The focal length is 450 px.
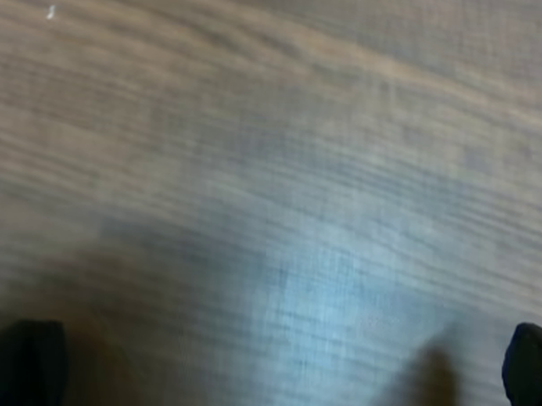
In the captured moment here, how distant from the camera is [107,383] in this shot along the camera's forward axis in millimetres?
100

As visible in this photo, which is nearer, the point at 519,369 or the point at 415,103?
the point at 519,369

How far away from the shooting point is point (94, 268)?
0.350ft

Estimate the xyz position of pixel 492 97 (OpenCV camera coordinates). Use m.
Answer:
(0.068, -0.033, 0.138)

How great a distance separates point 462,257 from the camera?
12.1cm

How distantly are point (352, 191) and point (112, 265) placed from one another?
64mm

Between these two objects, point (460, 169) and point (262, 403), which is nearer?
point (262, 403)

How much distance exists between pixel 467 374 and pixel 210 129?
0.091 metres

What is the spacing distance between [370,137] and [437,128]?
0.070ft

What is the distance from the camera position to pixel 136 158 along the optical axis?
11.6cm

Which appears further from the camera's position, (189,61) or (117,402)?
(189,61)

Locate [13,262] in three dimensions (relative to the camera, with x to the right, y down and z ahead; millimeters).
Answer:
(-60, 14, 104)

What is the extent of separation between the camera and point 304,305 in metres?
0.112

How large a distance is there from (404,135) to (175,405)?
3.64 inches

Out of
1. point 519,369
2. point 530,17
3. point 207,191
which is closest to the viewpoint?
point 519,369

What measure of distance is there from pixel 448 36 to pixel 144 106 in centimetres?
9.7

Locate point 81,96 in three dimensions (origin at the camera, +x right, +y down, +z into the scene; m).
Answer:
(-0.050, -0.028, 0.118)

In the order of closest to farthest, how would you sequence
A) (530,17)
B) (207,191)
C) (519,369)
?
(519,369) < (207,191) < (530,17)

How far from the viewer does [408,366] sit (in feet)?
0.364

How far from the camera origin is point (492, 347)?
11.6 cm

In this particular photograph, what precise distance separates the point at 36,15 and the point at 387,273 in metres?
0.119

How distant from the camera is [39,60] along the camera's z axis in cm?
11.9

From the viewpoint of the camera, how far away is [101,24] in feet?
0.410
